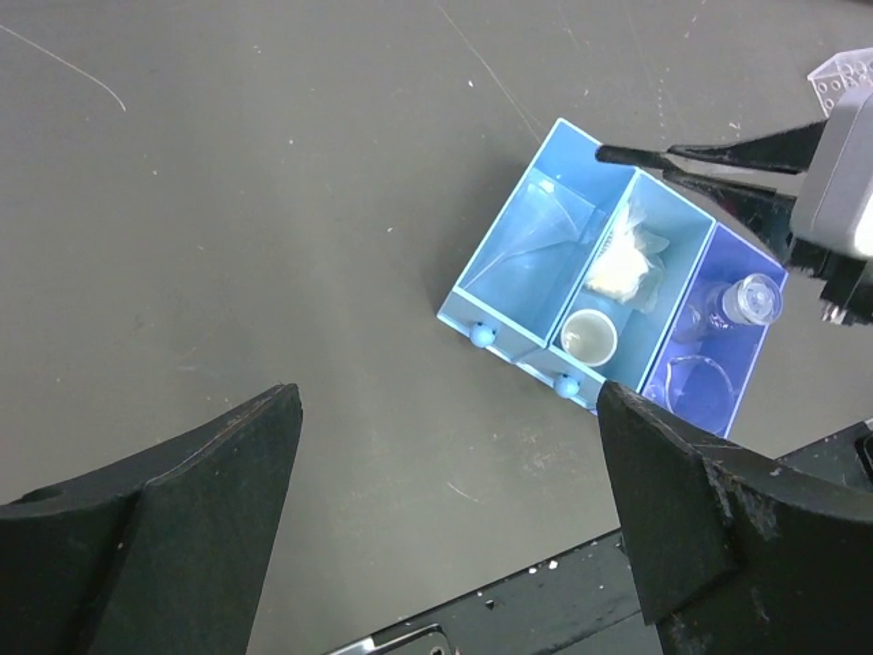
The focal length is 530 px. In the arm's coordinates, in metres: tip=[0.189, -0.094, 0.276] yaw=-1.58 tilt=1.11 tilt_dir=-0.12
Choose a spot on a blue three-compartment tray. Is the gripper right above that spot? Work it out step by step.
Blue three-compartment tray: pixel (510, 300)
Where the gripper would land: (374, 432)
Error right in the picture: about 0.107 m
Error up in the picture: about 0.108 m
Picture right, in the arm's axes = (cos(yaw), sin(yaw)) = (cos(-1.58), sin(-1.58)) = (-0.009, -1.000)
Picture up, in the arm's axes = (-sin(yaw), cos(yaw)) = (1.000, -0.009)
Move = error right * picture right + error up * picture up = 0.107 * (-0.009, -1.000) + 0.108 * (1.000, -0.009) = (0.107, -0.108) m
New position = tip + move = (0.189, -0.094) + (0.107, -0.108) = (0.296, -0.202) m
Length of the move = sqrt(0.107^2 + (-0.108)^2) = 0.152 m
Lined up (within 0.02 m)? 0.152 >= 0.02, so no
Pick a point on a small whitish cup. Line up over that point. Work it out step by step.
Small whitish cup: pixel (589, 337)
Where the gripper would land: (374, 432)
Error right in the picture: about 0.167 m
Error up in the picture: about 0.077 m
Picture right, in the arm's axes = (cos(yaw), sin(yaw)) = (cos(-1.58), sin(-1.58)) = (-0.009, -1.000)
Picture up, in the arm's axes = (-sin(yaw), cos(yaw)) = (1.000, -0.009)
Move = error right * picture right + error up * picture up = 0.167 * (-0.009, -1.000) + 0.077 * (1.000, -0.009) = (0.075, -0.168) m
New position = tip + move = (0.189, -0.094) + (0.075, -0.168) = (0.264, -0.262) m
Length of the move = sqrt(0.075^2 + (-0.168)^2) = 0.184 m
Lined up to begin with (within 0.02 m)? 0.184 >= 0.02, so no
